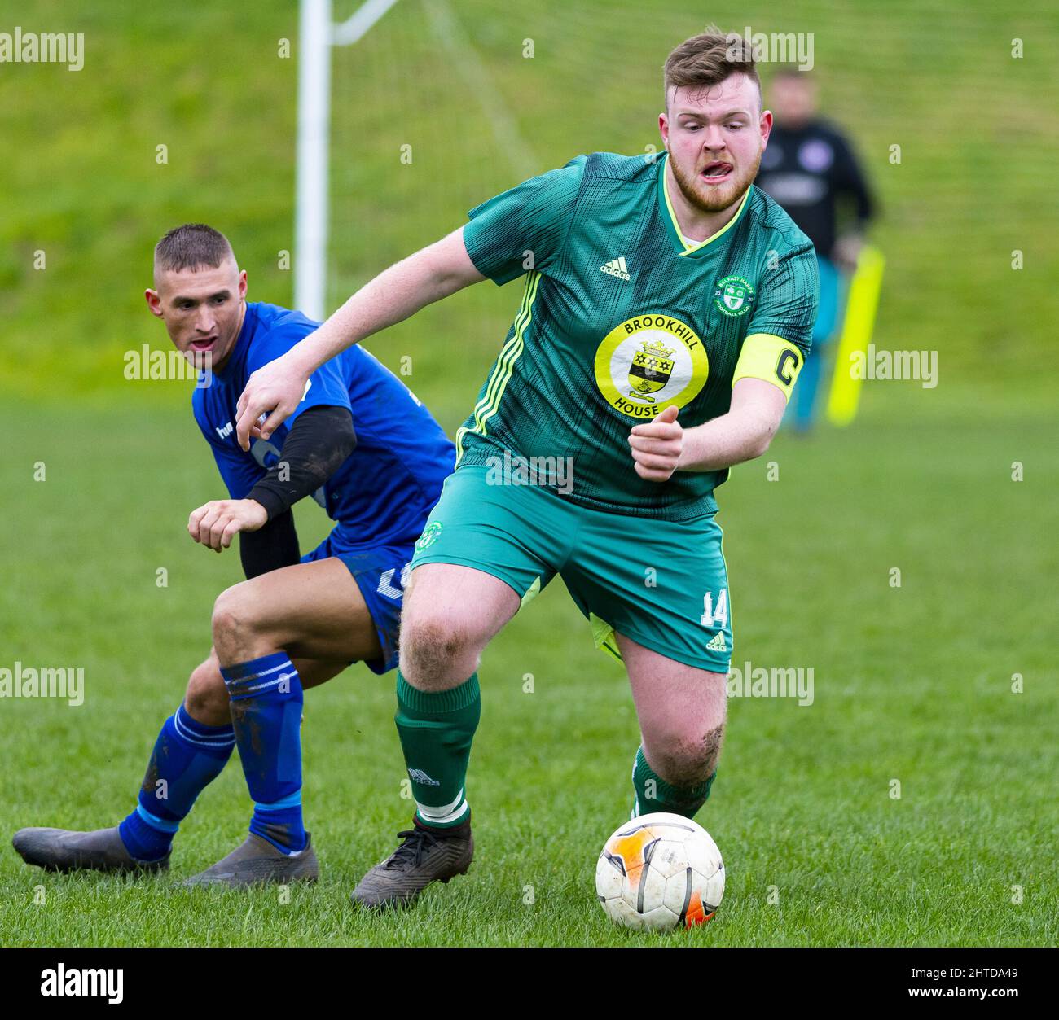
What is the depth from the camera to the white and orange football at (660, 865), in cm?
818.7
